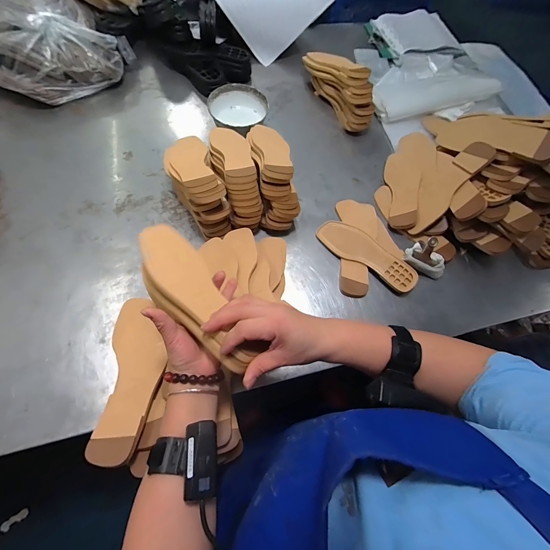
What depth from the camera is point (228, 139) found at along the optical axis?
2.159ft

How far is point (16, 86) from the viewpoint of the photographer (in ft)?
2.176

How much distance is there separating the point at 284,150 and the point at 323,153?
0.144 metres

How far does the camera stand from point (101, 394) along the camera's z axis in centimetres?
50.3

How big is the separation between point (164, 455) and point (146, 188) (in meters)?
0.558

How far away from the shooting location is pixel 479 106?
0.715 m

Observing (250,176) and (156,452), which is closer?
(156,452)

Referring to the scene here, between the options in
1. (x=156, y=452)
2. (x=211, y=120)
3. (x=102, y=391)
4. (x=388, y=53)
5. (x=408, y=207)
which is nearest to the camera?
(x=156, y=452)

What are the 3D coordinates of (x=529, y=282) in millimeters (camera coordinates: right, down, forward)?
(564, 17, 628)

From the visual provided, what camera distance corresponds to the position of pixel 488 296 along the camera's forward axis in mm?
619

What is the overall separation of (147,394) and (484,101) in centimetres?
98.9

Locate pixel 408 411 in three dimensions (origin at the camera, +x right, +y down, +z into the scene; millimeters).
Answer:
(133, 136, 282)

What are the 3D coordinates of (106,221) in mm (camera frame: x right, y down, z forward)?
(-367, -116, 616)

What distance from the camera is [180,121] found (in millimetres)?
738

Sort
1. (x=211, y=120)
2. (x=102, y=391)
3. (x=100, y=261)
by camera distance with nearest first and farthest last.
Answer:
(x=102, y=391), (x=100, y=261), (x=211, y=120)

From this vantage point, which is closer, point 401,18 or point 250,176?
point 250,176

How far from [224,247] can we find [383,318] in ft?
1.191

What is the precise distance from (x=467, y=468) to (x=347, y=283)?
44.0cm

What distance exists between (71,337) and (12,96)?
25.75 inches

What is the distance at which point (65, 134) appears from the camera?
0.696 m

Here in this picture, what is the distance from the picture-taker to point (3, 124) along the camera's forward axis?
687 millimetres

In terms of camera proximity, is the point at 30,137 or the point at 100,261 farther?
the point at 30,137

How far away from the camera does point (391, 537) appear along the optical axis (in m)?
0.191
